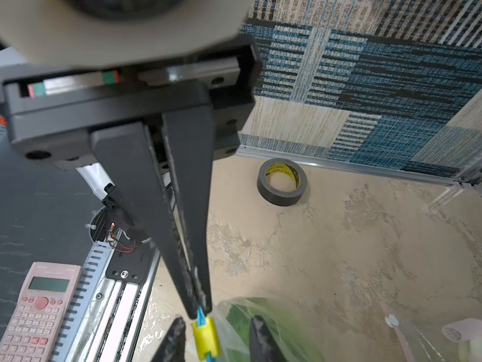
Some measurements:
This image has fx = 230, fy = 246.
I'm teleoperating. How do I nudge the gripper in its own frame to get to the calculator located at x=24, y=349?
left 286 millimetres / down 242 millimetres / forward 147 millimetres
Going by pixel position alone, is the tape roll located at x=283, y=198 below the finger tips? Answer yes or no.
no
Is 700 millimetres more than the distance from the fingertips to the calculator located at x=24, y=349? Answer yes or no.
yes
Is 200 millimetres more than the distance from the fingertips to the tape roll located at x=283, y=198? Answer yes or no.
no
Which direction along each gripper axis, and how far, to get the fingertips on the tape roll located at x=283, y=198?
right 136 millimetres / down 122 millimetres / forward 379 millimetres
